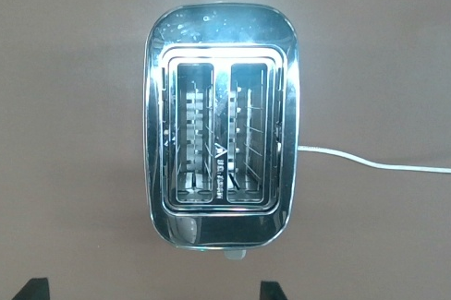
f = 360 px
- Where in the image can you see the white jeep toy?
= not in this picture
